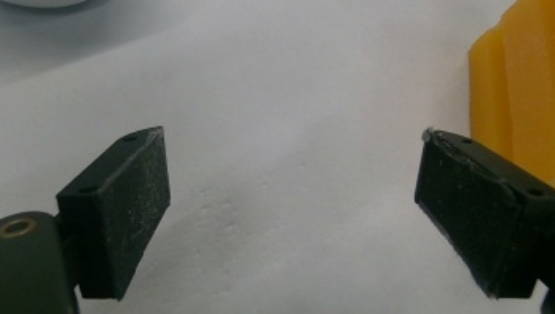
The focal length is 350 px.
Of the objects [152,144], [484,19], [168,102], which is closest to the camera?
[152,144]

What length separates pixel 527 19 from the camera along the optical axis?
0.16 m

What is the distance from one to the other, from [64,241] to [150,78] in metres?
0.10

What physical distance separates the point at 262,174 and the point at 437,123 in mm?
96

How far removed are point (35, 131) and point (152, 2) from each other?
0.284 ft

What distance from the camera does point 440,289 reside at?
0.14 meters

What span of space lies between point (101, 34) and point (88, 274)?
130 millimetres

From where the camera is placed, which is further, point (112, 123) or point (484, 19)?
point (484, 19)

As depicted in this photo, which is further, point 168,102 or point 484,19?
point 484,19

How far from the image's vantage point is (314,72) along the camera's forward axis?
0.577 ft

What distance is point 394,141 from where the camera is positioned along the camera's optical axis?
16.7 centimetres

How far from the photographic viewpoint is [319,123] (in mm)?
163

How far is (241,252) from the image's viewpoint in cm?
13.2

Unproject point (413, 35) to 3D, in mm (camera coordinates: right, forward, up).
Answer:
(79, 201, 70)

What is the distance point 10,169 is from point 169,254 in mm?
69

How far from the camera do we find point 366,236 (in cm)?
14.4

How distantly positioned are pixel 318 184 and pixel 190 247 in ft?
0.19

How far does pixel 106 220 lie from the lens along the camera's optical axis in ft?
0.23

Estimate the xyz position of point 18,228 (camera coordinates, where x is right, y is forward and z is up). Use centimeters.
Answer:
(-5.3, 6.9, -1.5)

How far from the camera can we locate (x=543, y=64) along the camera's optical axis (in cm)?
14.4

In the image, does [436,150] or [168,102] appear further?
[168,102]

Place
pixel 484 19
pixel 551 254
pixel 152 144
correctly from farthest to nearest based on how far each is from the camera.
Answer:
pixel 484 19 > pixel 152 144 > pixel 551 254

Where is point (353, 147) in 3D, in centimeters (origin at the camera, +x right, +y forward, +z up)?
(3.5, 16.1, 0.4)
